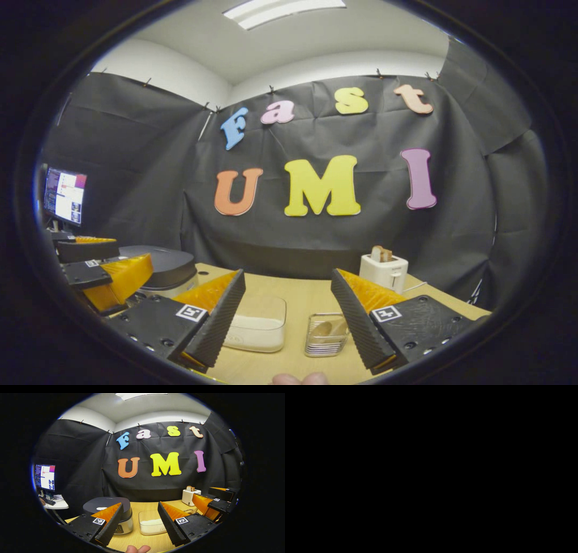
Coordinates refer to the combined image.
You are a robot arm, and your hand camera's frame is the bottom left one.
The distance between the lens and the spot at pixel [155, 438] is 795 millimeters.
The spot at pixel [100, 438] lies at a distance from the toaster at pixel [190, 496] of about 1485 millimeters.
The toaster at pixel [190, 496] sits 475 millimeters from the camera.
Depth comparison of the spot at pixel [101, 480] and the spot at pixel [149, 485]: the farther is the spot at pixel [101, 480].
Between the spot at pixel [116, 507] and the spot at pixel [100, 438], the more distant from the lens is the spot at pixel [100, 438].
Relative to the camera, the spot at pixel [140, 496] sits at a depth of 772 millimeters.
